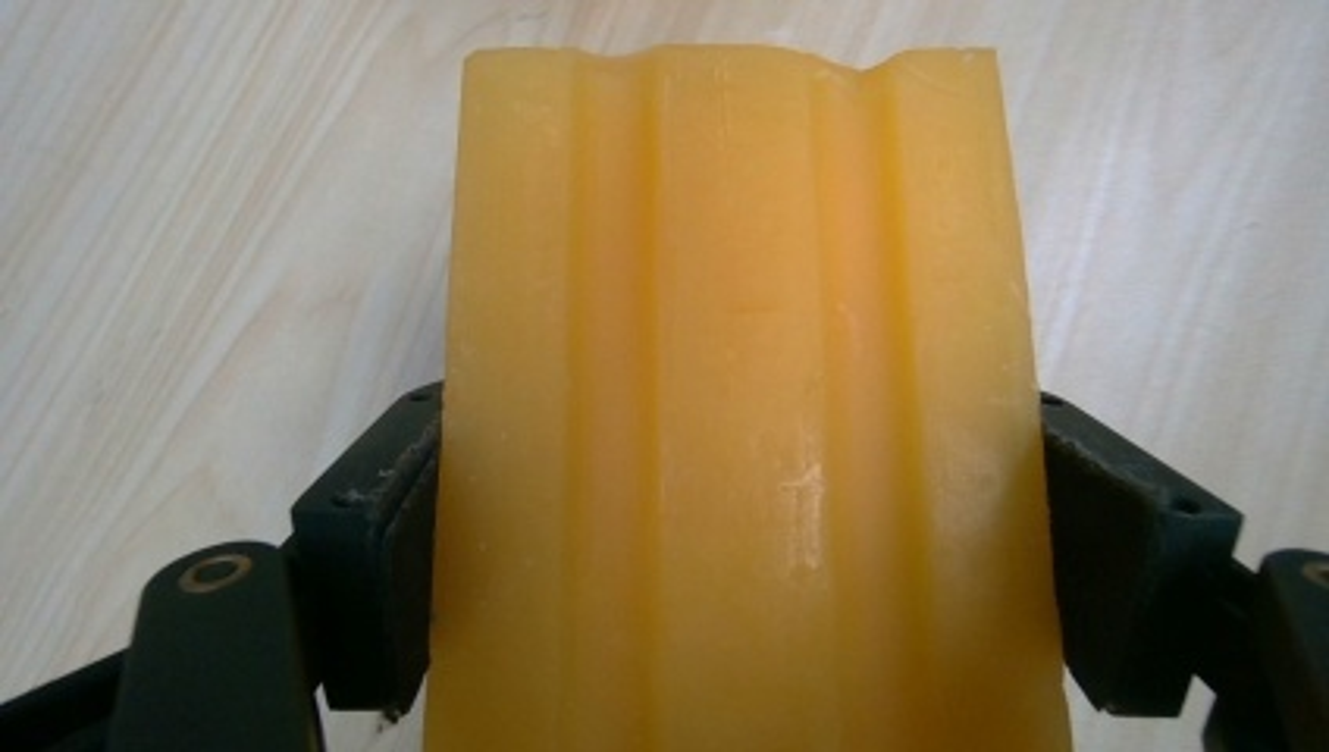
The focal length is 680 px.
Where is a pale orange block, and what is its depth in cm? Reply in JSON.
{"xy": [744, 556], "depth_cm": 7.3}
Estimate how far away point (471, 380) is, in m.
0.078
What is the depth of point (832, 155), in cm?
8.2
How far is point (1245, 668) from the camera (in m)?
0.062
